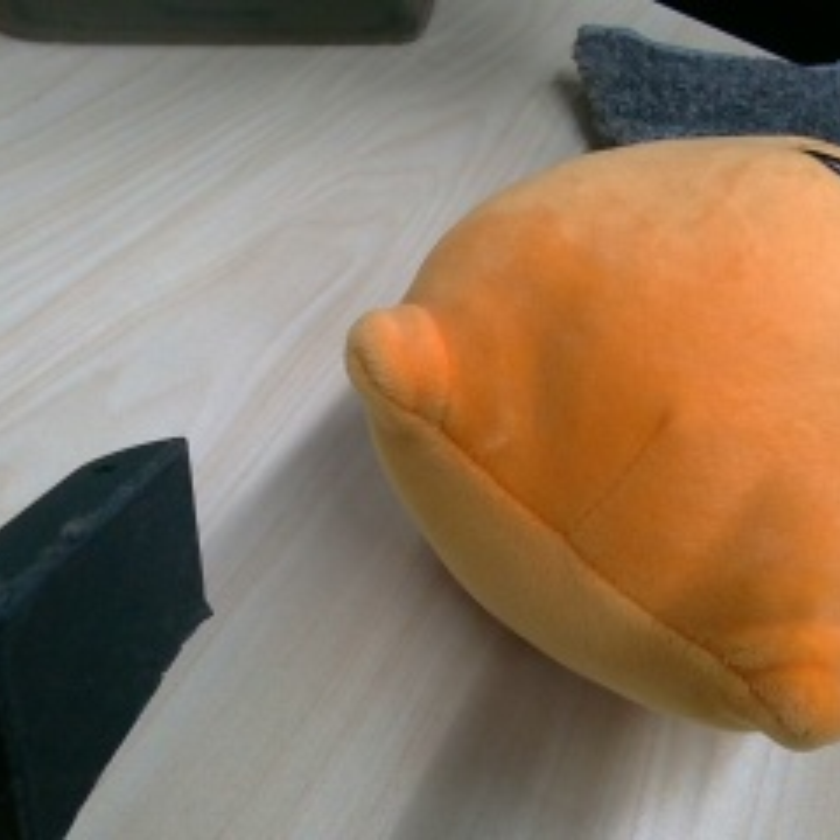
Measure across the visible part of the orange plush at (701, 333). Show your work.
Physical size ≈ 11.4 cm
Endpoints: (542, 648), (798, 143)
Size in pixels = √((798 − 542)² + (648 − 143)²) = 566 px
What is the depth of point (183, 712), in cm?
16.2
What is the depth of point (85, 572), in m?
0.070
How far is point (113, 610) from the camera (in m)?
0.076
